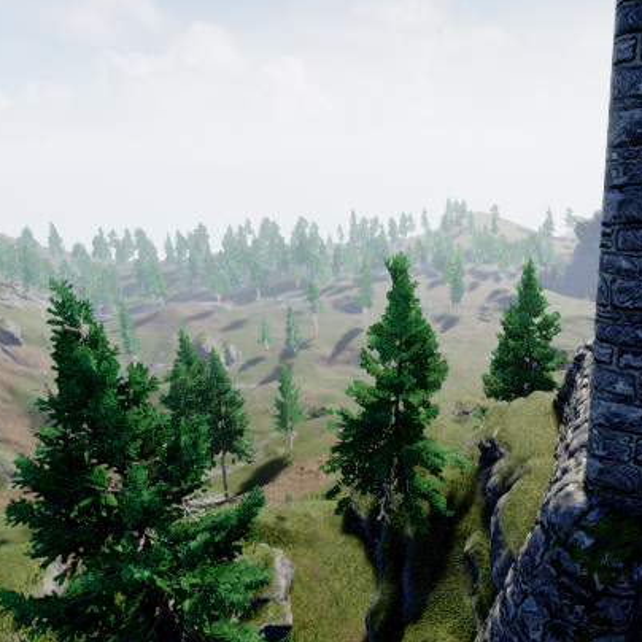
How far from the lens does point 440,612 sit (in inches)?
565

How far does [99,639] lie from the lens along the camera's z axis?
30.9ft

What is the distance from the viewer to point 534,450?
52.7 ft

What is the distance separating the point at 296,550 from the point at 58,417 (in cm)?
1546

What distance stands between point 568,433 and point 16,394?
8722 cm

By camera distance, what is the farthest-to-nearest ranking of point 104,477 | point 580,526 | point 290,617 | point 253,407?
point 253,407, point 290,617, point 104,477, point 580,526

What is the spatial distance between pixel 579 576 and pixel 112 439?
8801mm

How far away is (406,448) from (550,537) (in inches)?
253

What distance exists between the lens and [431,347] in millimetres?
16056

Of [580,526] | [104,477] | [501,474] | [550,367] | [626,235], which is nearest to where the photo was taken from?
[626,235]

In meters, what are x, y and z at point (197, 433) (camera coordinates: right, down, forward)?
(-2.14, 2.03, 9.69)

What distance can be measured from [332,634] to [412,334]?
10.5m

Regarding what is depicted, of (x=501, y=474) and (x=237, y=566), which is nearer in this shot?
(x=237, y=566)

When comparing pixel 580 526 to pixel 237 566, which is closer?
pixel 580 526

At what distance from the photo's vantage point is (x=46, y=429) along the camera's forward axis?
9.78 meters

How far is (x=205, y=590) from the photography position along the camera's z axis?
31.7 feet

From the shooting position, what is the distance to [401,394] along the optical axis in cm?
1717

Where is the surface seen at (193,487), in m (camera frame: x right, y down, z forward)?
(-2.65, 3.58, 11.55)

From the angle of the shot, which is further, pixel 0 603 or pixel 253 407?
pixel 253 407

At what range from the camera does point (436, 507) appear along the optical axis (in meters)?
16.8

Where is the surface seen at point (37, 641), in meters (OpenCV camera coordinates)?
(-9.08, 10.50, 18.44)

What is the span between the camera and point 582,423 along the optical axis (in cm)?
1197

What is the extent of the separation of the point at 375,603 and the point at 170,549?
912 cm
